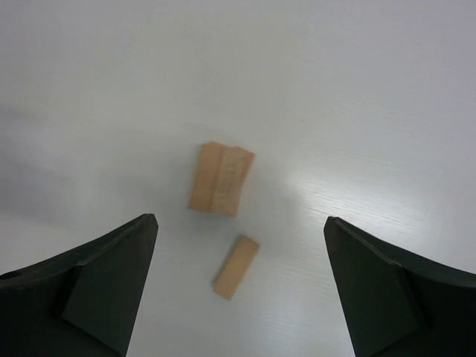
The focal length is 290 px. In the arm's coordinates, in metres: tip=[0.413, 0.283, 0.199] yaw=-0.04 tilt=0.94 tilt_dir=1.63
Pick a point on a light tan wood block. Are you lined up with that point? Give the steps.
Light tan wood block: pixel (245, 249)
Where the gripper would land if lowered vertically: (261, 213)
Error right in the image: about -0.018 m
Error up in the image: about -0.042 m
Image right, in the arm's axes = (cos(yaw), sin(yaw)) = (cos(-0.04), sin(-0.04)) = (0.999, -0.040)
Image up, in the arm's axes = (-sin(yaw), cos(yaw)) = (0.040, 0.999)
Move = error right * image right + error up * image up = -0.018 * (0.999, -0.040) + (-0.042) * (0.040, 0.999) = (-0.020, -0.041) m
New position = tip + move = (0.413, 0.283) + (-0.020, -0.041) = (0.393, 0.242) m
Distance to move = sqrt((-0.020)^2 + (-0.041)^2) = 0.046 m
Lined up (within 0.02 m)? 0.046 >= 0.02, so no
